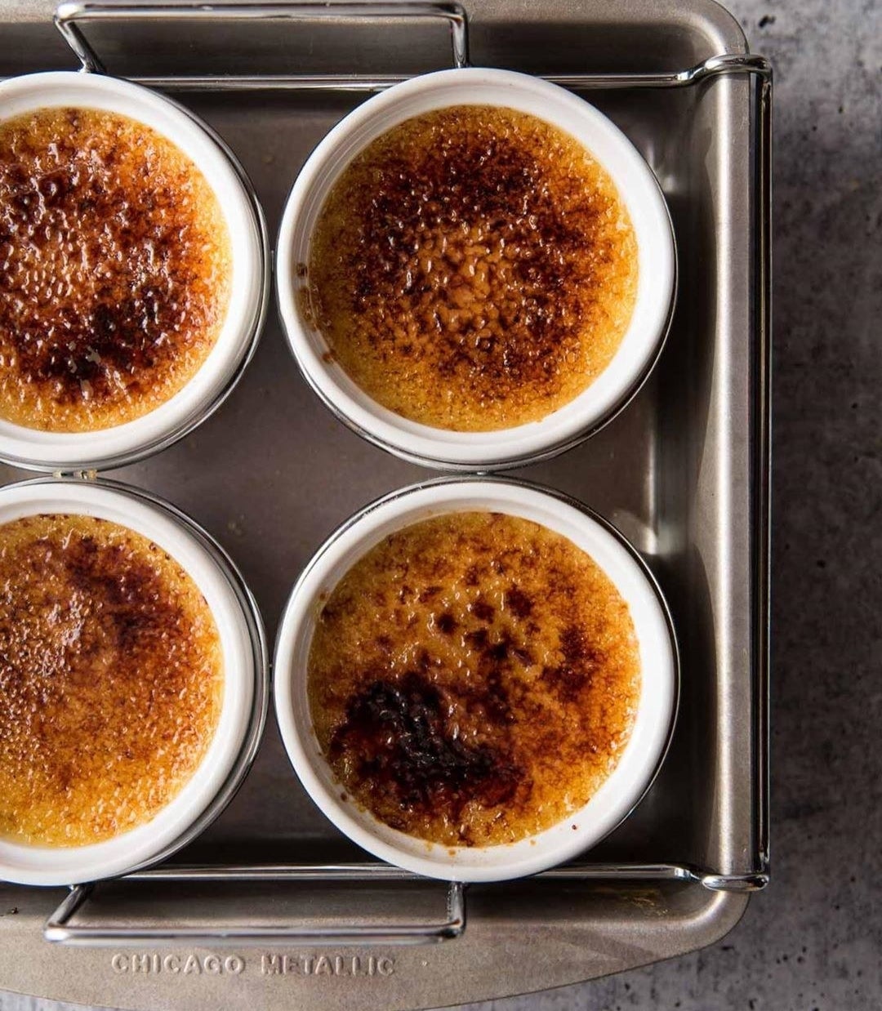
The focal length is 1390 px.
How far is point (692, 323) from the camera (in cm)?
32.7
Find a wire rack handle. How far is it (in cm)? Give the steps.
Pixel: (252, 931)
Endpoints: (46, 922), (465, 910)
Apparent size = sqrt((465 - 46)^2 + (922 - 910)^2) = 419 px
True size: about 9.3 cm
Depth = focal length * true size / apparent size = 1390 * 9.3 / 419 = 30.9 cm
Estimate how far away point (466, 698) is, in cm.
32.0
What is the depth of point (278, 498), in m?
0.34
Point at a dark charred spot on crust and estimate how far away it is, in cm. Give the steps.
Pixel: (420, 750)
Endpoints: (347, 710), (511, 799)
Apparent size = sqrt((511 - 347)^2 + (799 - 710)^2) = 187 px
True size: about 4.3 cm
Depth = focal length * true size / apparent size = 1390 * 4.3 / 187 = 32.0 cm
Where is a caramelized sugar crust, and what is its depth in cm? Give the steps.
Pixel: (473, 679)
Endpoints: (360, 803), (585, 555)
Apparent size = sqrt((585 - 360)^2 + (803 - 555)^2) = 335 px
True size: about 7.7 cm
Depth = focal length * true size / apparent size = 1390 * 7.7 / 335 = 31.9 cm
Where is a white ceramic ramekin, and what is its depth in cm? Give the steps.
Pixel: (647, 714)
Endpoints: (304, 572), (652, 777)
Apparent size = sqrt((652 - 304)^2 + (777 - 572)^2) = 404 px
True size: about 9.1 cm
Depth = focal length * true size / apparent size = 1390 * 9.1 / 404 = 31.3 cm
